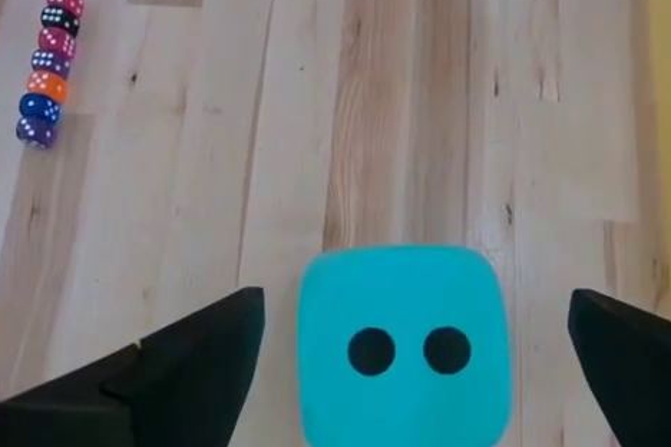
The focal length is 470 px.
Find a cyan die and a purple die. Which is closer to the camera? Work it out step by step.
Cyan die: pixel (405, 361), depth ~ 16.7 cm
Purple die: pixel (48, 60), depth ~ 26.5 cm
Depths: 16.7 < 26.5
Closer: cyan die
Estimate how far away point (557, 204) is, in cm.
26.2
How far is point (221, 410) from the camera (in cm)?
8.5
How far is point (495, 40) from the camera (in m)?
0.282
